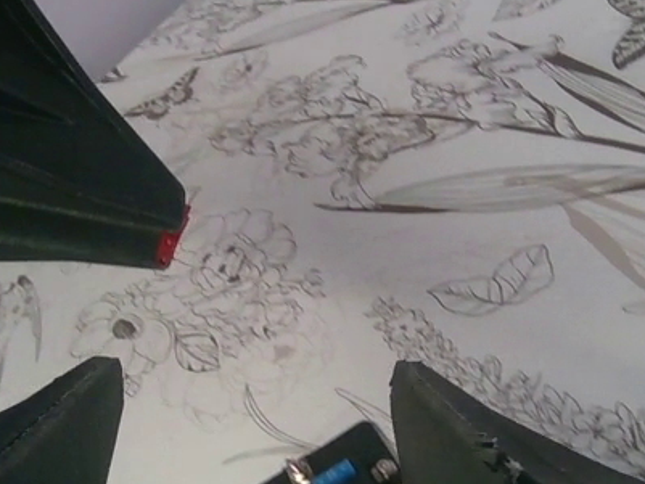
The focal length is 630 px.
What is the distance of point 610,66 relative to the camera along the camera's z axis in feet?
1.422

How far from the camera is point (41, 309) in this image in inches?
18.71

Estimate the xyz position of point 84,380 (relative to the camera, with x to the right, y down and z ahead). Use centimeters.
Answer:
(-4.6, 2.7, 11.6)

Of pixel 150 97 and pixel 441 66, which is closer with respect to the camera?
pixel 441 66

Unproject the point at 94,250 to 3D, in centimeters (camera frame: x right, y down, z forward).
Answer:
(-6.4, 0.2, 17.1)

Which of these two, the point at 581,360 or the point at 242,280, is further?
the point at 242,280

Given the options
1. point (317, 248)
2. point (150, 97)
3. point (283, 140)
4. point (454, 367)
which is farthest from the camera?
point (150, 97)

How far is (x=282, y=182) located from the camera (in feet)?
1.555

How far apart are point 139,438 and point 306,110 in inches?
11.59

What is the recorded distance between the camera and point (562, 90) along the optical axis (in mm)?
434

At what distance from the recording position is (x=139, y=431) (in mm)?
362

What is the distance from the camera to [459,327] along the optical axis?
33.8 cm

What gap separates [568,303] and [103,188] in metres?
0.250

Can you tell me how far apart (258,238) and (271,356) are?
10.3 cm

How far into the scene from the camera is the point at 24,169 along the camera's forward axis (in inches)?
5.69

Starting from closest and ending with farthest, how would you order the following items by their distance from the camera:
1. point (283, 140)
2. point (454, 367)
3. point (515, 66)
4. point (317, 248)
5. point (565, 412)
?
point (565, 412), point (454, 367), point (317, 248), point (515, 66), point (283, 140)

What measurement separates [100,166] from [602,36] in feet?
1.322

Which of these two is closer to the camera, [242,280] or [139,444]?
[139,444]

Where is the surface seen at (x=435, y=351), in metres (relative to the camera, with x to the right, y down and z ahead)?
(0.058, 0.057, 0.333)

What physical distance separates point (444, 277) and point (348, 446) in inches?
4.42

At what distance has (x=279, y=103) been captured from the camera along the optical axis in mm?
548

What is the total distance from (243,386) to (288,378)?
28mm

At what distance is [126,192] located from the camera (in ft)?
0.523
